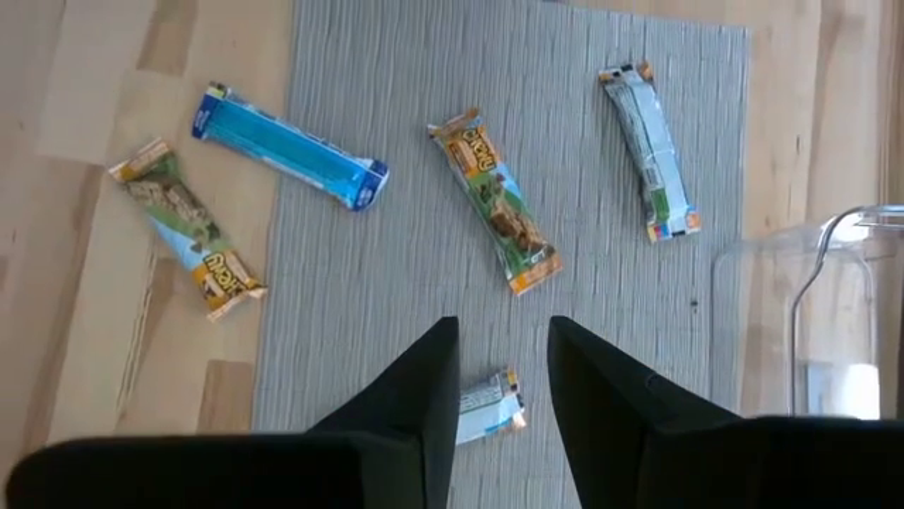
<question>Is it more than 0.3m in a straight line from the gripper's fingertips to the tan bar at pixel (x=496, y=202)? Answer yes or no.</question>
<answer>No</answer>
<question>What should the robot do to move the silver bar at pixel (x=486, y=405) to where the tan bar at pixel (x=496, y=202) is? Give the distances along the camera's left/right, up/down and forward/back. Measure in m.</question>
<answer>Right by 0.01m, then up by 0.14m, then forward by 0.01m</answer>
